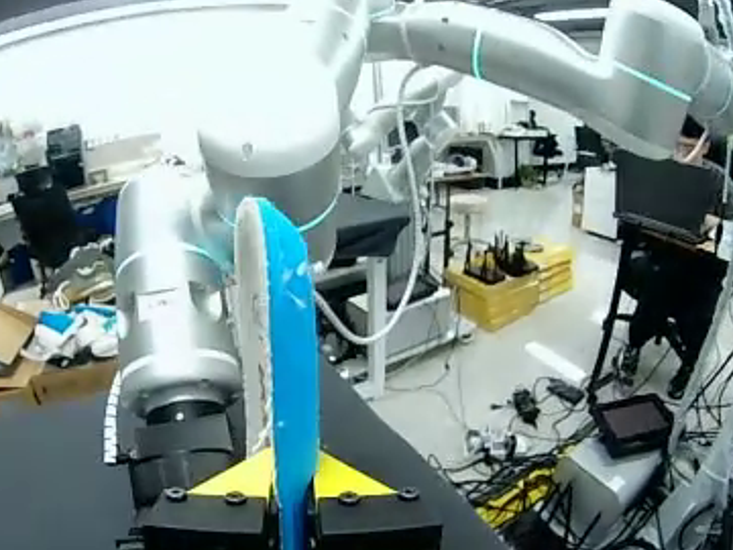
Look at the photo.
From the viewpoint of this photo, pixel [347, 302] is 75.6 inches away.
distance from pixel [593, 186] to pixel [347, 302] is roughly 119.0 inches
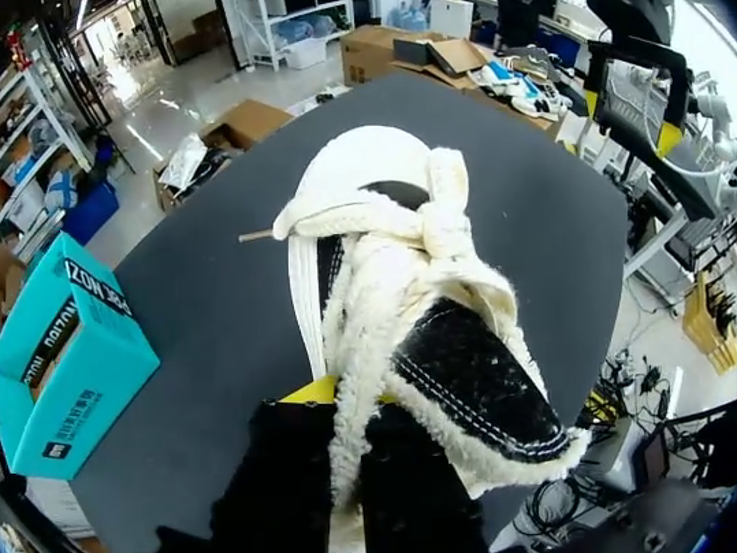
From the viewpoint of this photo, pixel [555, 189] is 17.0 inches away.
distance from pixel [345, 19] to pixel [297, 134] is roughly 131.8 inches
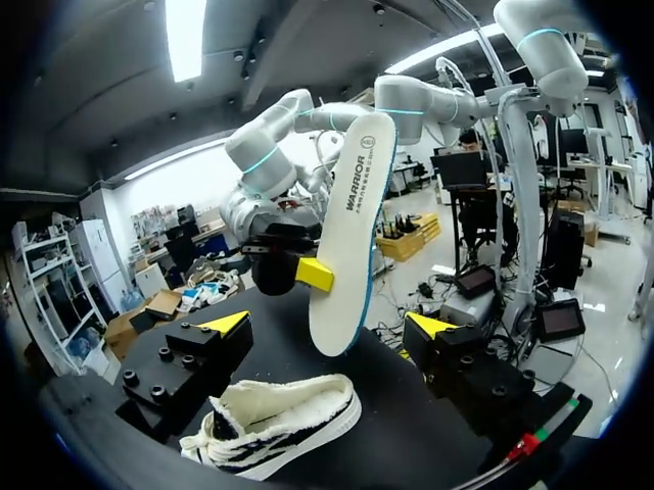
From the viewpoint of this photo, pixel [246, 76] is 106.0 inches away.
distance from pixel [246, 76] to pixel [257, 395] is roughly 161.1 inches
